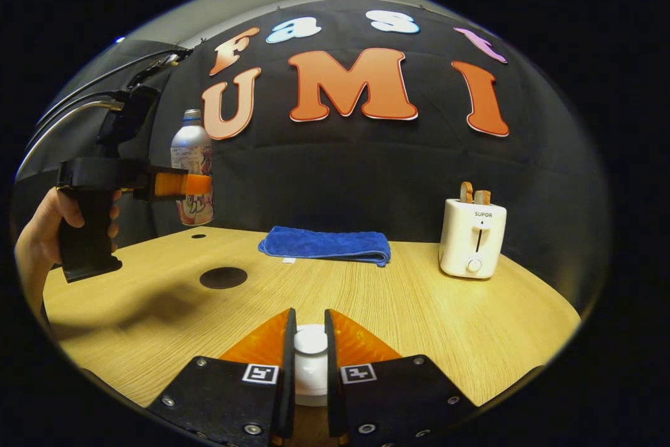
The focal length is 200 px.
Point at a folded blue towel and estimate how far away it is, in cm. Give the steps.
Position in the image: (325, 244)
Edges: (264, 238), (390, 250)
Apparent size = √((390 − 264)² + (250 − 238)²) = 127 px
Physical size ≈ 32.4 cm
Distance from the camera = focal length × physical size / apparent size = 200 × 32.4 / 127 = 51.0 cm
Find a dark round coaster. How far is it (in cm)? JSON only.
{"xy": [223, 278], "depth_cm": 37.0}
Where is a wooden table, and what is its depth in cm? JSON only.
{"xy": [407, 309], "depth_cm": 25.4}
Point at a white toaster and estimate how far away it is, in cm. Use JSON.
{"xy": [473, 238], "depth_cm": 27.3}
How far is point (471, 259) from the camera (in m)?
0.277
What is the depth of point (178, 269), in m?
0.397
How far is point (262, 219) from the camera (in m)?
0.662
